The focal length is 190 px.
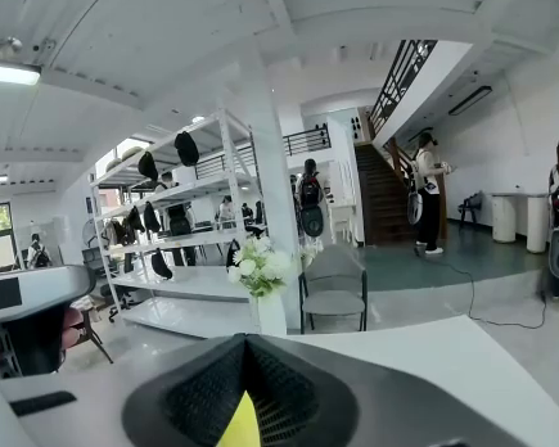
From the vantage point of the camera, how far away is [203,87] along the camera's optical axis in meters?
1.85

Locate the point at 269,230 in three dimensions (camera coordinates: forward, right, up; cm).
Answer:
(171.2, -8.9, -6.1)

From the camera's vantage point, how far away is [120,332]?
167.7cm

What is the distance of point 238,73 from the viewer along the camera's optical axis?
176.7cm

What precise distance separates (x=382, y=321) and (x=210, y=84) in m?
2.85

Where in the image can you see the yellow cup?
(234, 441)

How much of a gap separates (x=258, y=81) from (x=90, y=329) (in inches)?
110.08

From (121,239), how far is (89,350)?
325.9 centimetres

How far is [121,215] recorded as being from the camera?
5.490 feet

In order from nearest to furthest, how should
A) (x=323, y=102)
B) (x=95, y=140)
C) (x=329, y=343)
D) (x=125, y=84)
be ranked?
1. (x=329, y=343)
2. (x=125, y=84)
3. (x=95, y=140)
4. (x=323, y=102)

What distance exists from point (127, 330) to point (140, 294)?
724 millimetres

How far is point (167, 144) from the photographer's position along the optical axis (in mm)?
1368

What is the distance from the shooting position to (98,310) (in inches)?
87.37

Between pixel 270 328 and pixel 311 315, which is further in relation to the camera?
pixel 311 315

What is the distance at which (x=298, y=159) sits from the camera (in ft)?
19.97

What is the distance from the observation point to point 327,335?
0.53 m

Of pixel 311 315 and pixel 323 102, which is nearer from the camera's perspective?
pixel 311 315

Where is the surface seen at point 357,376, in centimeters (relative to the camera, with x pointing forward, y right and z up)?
(6.1, 3.3, -5.8)
